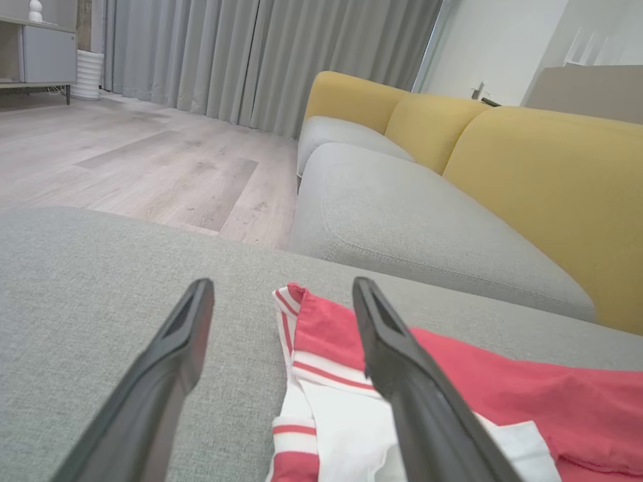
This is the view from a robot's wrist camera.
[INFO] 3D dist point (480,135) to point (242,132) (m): 2.24
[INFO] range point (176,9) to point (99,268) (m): 3.74
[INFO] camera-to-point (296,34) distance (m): 3.28
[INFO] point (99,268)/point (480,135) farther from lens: point (480,135)
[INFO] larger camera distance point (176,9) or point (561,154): point (176,9)
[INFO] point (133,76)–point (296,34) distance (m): 1.63
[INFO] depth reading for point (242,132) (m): 3.15
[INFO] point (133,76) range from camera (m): 3.30
